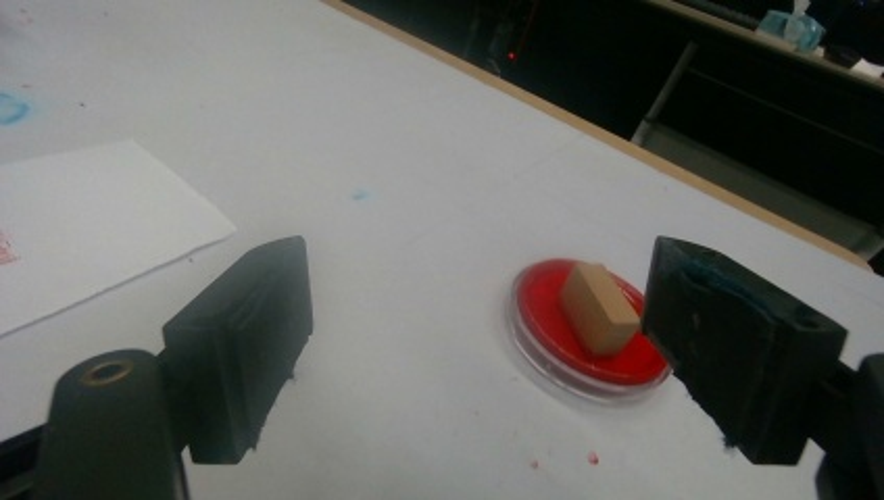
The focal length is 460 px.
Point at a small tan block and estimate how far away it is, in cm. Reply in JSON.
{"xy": [599, 313], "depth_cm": 18.7}
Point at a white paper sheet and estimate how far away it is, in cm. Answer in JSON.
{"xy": [103, 215], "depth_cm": 20.4}
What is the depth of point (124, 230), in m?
0.200
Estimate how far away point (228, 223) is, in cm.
22.0
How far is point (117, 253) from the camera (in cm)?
18.9
